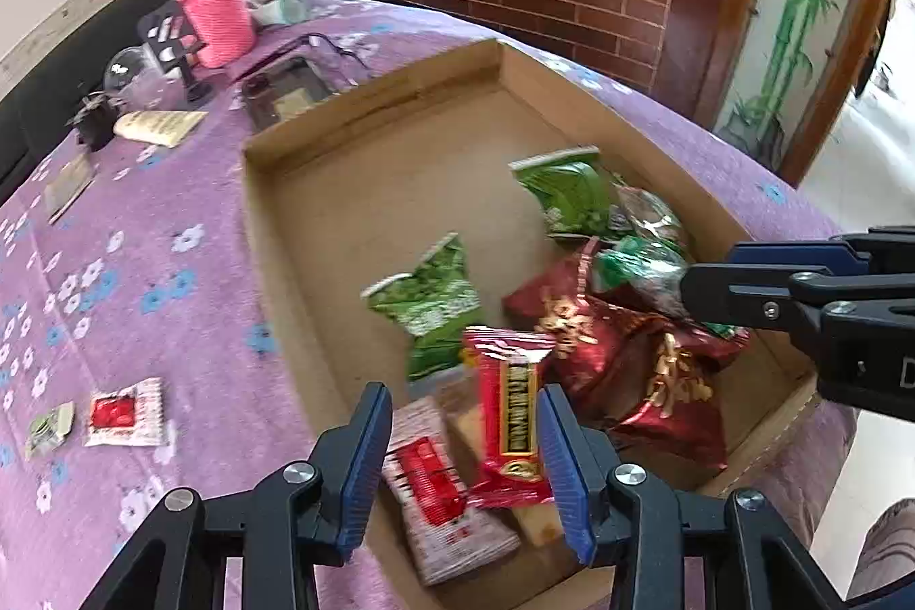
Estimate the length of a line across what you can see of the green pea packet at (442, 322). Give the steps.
True size ≈ 4.2 cm
Edges: (412, 271), (460, 353)
Size in the image = √((460 - 412)² + (353 - 271)²) = 95 px
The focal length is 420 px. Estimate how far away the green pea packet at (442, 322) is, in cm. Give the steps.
Depth = focal length × true size / size in the image = 420 × 4.2 / 95 = 18.6 cm
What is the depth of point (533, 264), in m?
0.21
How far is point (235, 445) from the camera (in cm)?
17.5
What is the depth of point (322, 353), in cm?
19.5
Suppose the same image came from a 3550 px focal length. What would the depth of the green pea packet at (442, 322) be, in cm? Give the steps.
Depth = focal length × true size / size in the image = 3550 × 4.2 / 95 = 156.9 cm
